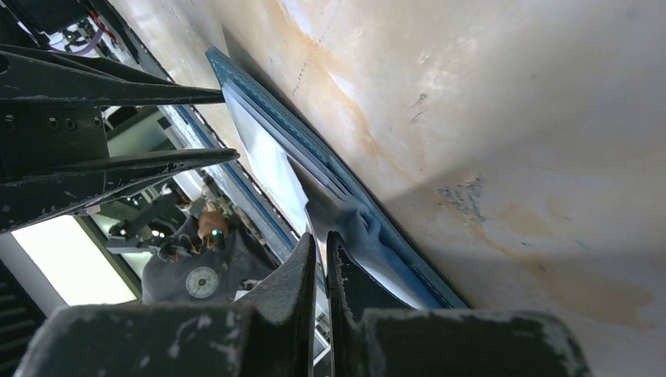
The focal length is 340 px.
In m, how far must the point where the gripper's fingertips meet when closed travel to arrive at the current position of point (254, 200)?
0.270

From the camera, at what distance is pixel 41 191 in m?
0.123

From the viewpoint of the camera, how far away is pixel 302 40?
79 millimetres

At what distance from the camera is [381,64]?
0.203 feet

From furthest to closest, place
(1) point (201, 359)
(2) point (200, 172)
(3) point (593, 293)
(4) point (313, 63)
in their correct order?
(2) point (200, 172) > (4) point (313, 63) > (3) point (593, 293) > (1) point (201, 359)

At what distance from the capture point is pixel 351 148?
0.318 feet

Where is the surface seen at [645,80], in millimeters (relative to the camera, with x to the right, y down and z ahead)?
(30, -11, 32)

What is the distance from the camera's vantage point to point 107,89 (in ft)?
0.429

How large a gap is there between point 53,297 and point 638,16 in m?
4.040

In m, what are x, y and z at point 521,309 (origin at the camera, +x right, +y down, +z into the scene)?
(0.044, 0.028, 0.079)

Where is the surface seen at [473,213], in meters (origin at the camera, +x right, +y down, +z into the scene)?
(0.029, 0.005, 0.069)

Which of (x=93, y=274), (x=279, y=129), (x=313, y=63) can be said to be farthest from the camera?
(x=93, y=274)

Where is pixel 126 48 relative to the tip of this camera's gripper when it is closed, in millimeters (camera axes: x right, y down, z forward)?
(-233, -183, 235)

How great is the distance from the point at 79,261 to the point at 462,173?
428.5 cm

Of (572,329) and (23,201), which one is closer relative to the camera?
(572,329)

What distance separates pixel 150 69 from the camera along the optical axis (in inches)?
15.40

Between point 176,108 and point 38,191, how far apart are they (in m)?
0.353

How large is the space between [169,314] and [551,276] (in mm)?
64

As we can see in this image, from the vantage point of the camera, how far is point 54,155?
6.14 inches

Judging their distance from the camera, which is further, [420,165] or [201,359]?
[420,165]

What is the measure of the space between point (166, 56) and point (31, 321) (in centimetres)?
353.0

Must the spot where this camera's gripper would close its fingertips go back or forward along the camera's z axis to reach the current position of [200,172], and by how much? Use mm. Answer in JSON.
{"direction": "forward", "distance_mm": 751}

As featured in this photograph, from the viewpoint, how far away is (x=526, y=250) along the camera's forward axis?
0.064m

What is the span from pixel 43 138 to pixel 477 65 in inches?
7.28

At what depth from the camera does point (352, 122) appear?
8.6cm

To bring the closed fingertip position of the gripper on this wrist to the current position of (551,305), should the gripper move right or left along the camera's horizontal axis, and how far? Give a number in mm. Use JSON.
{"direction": "right", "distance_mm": 48}

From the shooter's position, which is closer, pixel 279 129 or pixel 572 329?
pixel 572 329
